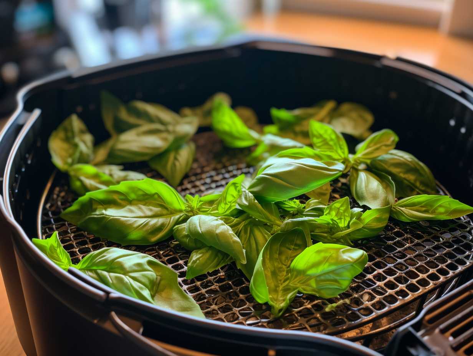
Does the curled basil leaf at [129, 212] sit beyond the 20cm mark from the camera?

yes

Does the basil sprig at [127, 274] sit beyond the 10cm mark from the camera?

yes

Does the spot at pixel [288, 249] sit beyond the 90cm mark from the camera?

no

Does the spot at pixel [139, 284] sit beyond the 20cm mark from the camera?

yes

